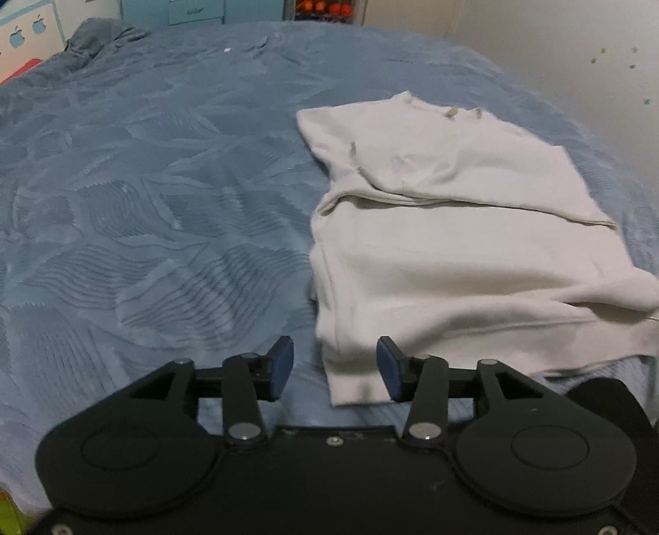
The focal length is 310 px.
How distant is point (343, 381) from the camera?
19.9 centimetres

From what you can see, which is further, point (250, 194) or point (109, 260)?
point (250, 194)

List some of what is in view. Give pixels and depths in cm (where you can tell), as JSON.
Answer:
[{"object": "white garment", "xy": [453, 263], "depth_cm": 22.3}, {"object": "rumpled blue-grey cloth", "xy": [99, 38]}, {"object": "sleeve", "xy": [486, 172], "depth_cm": 37.2}, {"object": "blue bedspread", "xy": [164, 206], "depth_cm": 28.4}]

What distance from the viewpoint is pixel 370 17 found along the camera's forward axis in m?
1.860

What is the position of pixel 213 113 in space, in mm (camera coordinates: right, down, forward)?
(-197, -246, 408)

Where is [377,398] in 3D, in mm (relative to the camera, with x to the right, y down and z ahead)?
(26, 86, 196)

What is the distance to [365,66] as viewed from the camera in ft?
1.939

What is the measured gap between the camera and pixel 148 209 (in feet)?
0.913

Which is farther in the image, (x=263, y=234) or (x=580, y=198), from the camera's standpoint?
(x=580, y=198)

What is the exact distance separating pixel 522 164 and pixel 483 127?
0.111m

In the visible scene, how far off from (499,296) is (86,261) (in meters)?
0.373

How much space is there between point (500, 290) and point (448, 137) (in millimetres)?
281

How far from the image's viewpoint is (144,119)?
0.395 m

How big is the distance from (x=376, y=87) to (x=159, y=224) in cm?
44.8

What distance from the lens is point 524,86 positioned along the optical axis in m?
0.703

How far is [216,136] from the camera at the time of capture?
0.371 m

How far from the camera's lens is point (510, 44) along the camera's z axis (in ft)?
4.742

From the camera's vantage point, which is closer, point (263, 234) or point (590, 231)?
point (263, 234)
